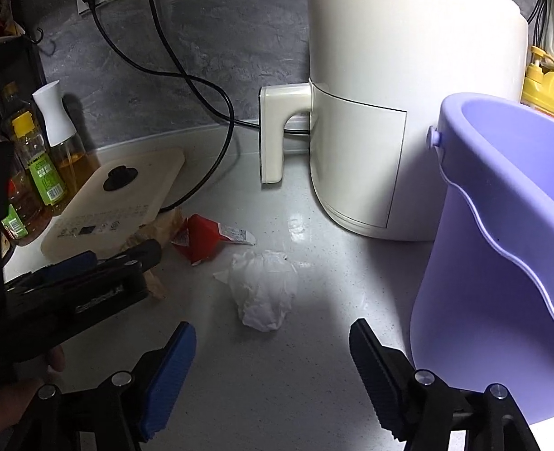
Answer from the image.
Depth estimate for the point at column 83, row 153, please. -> Somewhere near 0.375 metres.
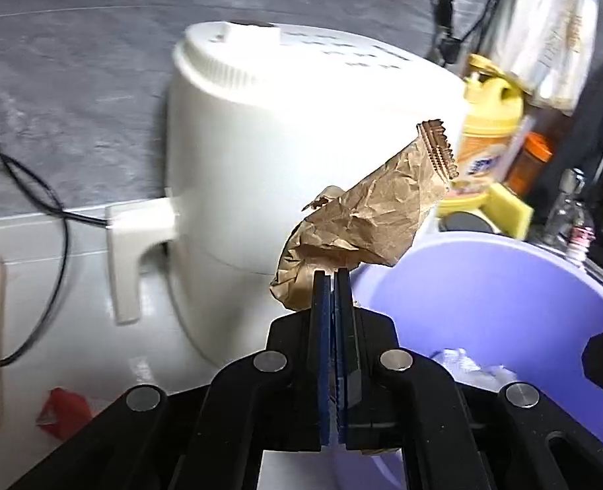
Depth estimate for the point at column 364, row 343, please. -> Somewhere near 0.091 metres.
